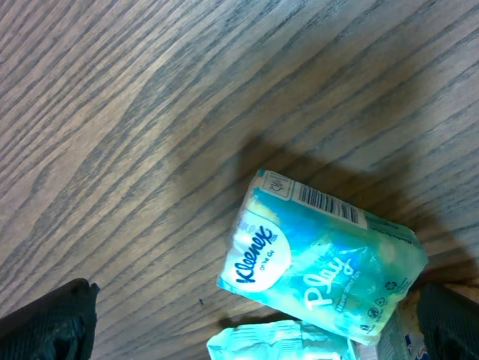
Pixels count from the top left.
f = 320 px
[request] The mint-green crinkled plastic packet near <323, 261> right of the gripper? Format: JSON
[reply] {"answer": true}
[request] Operator question: is the green packet near <288, 339> to the gripper's left in this view? Format: JSON
[reply] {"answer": false}
[request] How much does the wrist need to advance for the fingertips to be even with the green packet near <288, 339> in centimeters? Format: JSON
[reply] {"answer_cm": 5.7}
